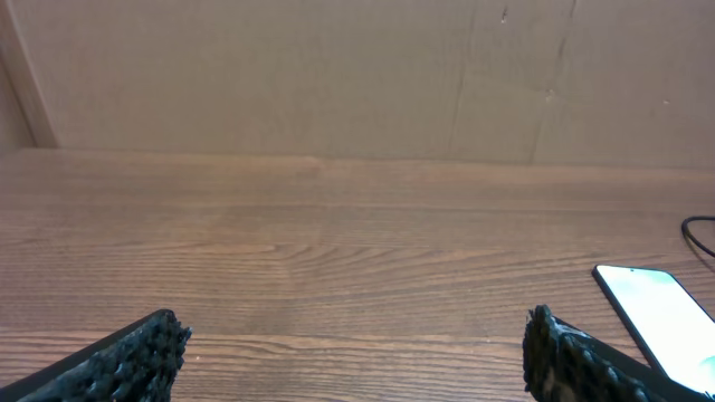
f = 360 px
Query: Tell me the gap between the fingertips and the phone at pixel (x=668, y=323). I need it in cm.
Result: 35.6
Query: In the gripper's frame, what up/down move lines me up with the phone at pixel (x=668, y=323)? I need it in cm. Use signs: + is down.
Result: 16.1
